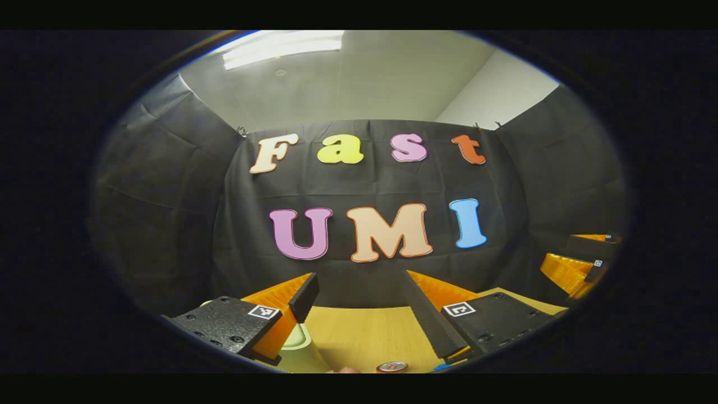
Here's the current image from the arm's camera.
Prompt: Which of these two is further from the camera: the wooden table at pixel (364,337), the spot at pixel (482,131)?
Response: spot at pixel (482,131)

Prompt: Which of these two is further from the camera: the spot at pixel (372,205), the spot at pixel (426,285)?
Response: spot at pixel (372,205)

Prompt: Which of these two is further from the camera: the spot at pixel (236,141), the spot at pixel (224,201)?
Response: spot at pixel (236,141)

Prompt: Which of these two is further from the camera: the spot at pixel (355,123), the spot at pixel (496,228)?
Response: spot at pixel (355,123)

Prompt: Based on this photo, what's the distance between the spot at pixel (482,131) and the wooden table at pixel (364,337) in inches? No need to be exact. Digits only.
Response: 56

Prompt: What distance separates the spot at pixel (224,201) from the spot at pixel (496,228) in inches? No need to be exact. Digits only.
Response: 56

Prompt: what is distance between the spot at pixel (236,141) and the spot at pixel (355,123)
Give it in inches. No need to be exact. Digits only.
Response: 33

